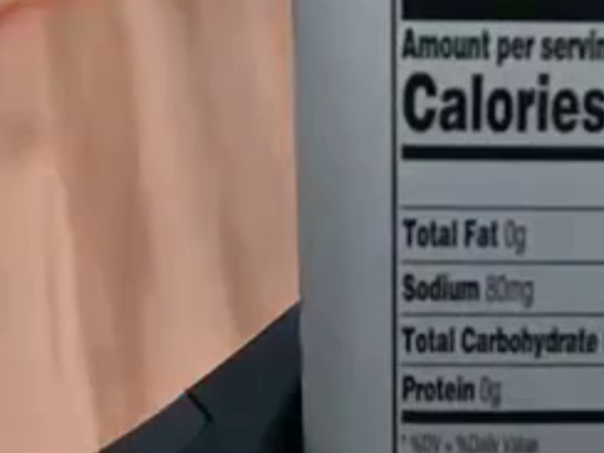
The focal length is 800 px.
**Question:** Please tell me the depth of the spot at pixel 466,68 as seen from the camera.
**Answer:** 0.059 meters

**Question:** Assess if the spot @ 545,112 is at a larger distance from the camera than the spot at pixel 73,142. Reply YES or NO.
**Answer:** NO

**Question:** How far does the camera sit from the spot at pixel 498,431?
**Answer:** 0.065 meters

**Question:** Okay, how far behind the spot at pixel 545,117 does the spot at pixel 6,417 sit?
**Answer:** 0.242 meters

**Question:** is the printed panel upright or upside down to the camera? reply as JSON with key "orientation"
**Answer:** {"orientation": "upright"}

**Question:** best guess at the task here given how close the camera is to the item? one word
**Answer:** unclear

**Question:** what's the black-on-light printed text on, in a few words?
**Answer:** on the pale container or package

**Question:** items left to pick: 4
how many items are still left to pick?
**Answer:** There are 4 items left to pick.

